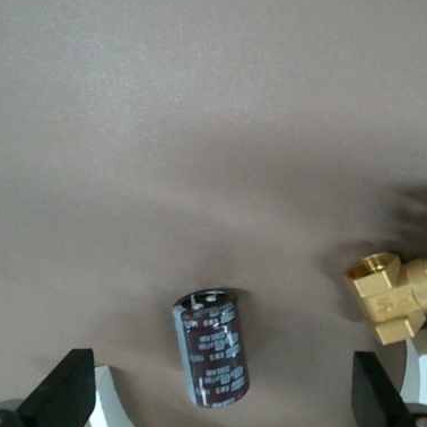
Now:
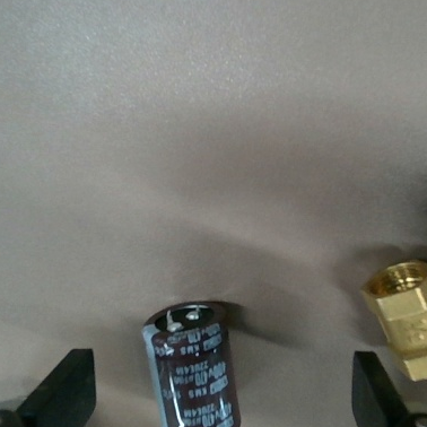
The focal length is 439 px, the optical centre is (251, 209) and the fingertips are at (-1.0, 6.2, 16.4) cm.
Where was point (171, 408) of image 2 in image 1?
[195, 369]
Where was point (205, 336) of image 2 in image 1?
[221, 312]
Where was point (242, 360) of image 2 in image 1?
[250, 332]
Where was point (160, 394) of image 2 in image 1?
[187, 358]
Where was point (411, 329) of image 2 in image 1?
[381, 304]
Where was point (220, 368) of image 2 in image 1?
[234, 337]
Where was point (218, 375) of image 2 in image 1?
[232, 343]
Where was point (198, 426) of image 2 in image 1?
[217, 383]
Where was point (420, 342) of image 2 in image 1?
[388, 314]
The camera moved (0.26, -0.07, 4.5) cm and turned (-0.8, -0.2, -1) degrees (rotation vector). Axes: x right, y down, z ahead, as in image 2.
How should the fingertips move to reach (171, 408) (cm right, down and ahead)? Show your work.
In image 1: (195, 369)
Lens distortion: small
Corrected for the turn = (195, 369) rotated by (0.8, 0.2, 1) degrees = (194, 361)
Disparity in y = 361 − 408 = -47 px
Pixels from centre = 361 − 209 = 152 px
Depth = (focal length × move down − pixels from centre × move ahead) ÷ disparity = (439 × (-0.07) − 152 × 4.5) ÷ (-47) = (-30.73 − 684) ÷ (-47) = -714.73 ÷ (-47) = 15.2 cm
Right of the camera = (x − centre x) × depth ÷ focal length = (171 − 251) × 15.2 ÷ 439 = -2.8 cm
Down from the camera = (y − centre y) × depth ÷ focal length = (408 − 209) × 15.2 ÷ 439 = 6.9 cm
From the fingertips = (right, down, depth) − fingertips = (-2.8, 6.9, 15.2) − (-1.0, 6.2, 16.4) = (-1.8, 0.7, -1.2) cm
Between the fingers? yes
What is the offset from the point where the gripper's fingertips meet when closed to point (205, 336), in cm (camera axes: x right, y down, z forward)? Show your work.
In image 1: (221, 312)
Lens distortion: small
Corrected for the turn = (221, 312) rotated by (0.8, 0.2, 1) degrees = (221, 305)
Disparity in y = 305 − 336 = -31 px
Pixels from centre = 305 − 209 = 96 px
Depth = (focal length × move down − pixels from centre × move ahead) ÷ disparity = (439 × (-0.07) − 96 × 4.5) ÷ (-31) = (-30.73 − 432) ÷ (-31) = -462.73 ÷ (-31) = 14.9 cm
Right of the camera = (x − centre x) × depth ÷ focal length = (205 − 251) × 14.9 ÷ 439 = -1.6 cm
Down from the camera = (y − centre y) × depth ÷ focal length = (336 − 209) × 14.9 ÷ 439 = 4.3 cm
From the fingertips = (right, down, depth) − fingertips = (-1.6, 4.3, 14.9) − (-1.0, 6.2, 16.4) = (-0.6, -1.9, -1.5) cm
Between the fingers? no
